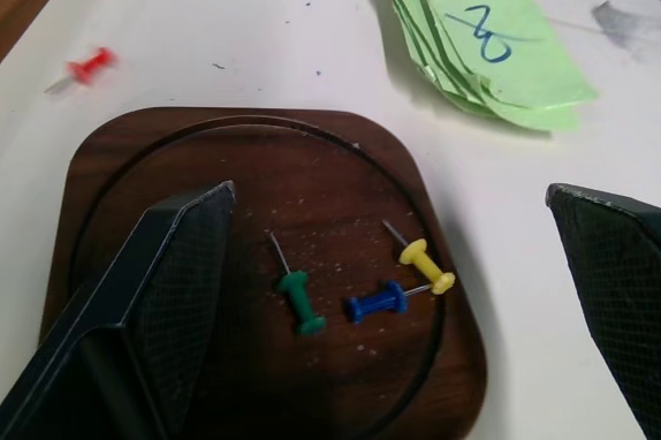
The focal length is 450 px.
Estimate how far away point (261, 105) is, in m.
0.160
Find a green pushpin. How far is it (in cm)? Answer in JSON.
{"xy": [291, 285], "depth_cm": 12.0}
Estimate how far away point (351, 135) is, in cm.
15.6
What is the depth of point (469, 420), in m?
0.109
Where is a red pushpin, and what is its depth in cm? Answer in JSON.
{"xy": [82, 74], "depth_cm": 15.1}
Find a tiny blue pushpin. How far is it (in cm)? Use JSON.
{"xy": [392, 298], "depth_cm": 12.5}
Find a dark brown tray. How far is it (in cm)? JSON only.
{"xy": [317, 175], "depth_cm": 14.5}
